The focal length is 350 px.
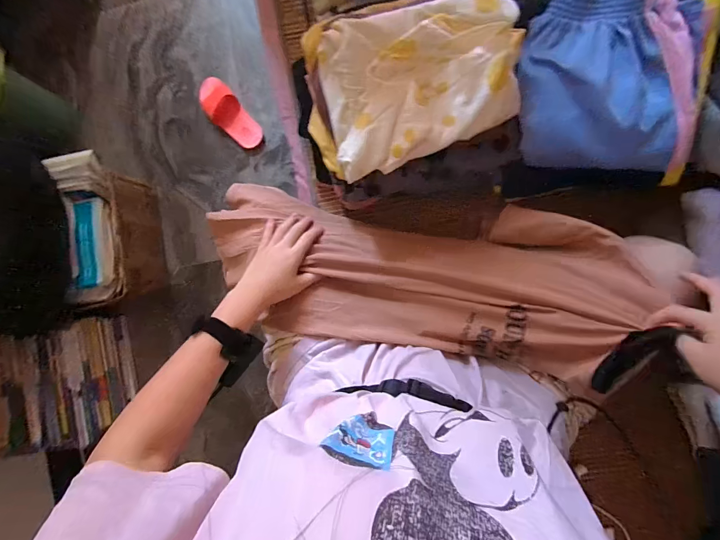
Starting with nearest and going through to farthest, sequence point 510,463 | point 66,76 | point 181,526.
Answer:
point 181,526 → point 510,463 → point 66,76

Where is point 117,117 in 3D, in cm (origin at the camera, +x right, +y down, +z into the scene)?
(-72.6, -45.5, 104.7)

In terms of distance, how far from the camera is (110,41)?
1.036 metres

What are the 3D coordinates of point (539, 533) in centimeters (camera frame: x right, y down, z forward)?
(10.5, 15.5, 20.6)

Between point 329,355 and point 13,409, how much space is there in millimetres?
764

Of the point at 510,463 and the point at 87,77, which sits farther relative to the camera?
the point at 87,77

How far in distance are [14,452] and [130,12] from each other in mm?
1179

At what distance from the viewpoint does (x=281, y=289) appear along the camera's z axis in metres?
0.473

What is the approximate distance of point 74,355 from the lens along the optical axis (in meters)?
0.880

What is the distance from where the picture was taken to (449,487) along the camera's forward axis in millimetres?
240

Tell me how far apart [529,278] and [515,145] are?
0.186 m

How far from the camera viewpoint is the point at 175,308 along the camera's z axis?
106.5 centimetres

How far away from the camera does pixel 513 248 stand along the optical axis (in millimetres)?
517

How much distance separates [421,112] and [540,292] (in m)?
0.286

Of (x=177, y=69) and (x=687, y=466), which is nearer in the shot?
(x=687, y=466)

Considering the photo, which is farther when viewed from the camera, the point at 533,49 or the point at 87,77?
the point at 87,77

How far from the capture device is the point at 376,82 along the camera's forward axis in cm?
41.2

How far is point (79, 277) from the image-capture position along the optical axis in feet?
2.752

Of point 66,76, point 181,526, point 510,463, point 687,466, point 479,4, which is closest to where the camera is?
point 181,526

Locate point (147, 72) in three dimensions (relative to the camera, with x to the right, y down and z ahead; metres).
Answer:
(-0.632, -0.588, 1.041)

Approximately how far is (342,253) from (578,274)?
320 mm

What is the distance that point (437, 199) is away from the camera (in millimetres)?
524

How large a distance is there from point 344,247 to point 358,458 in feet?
1.071
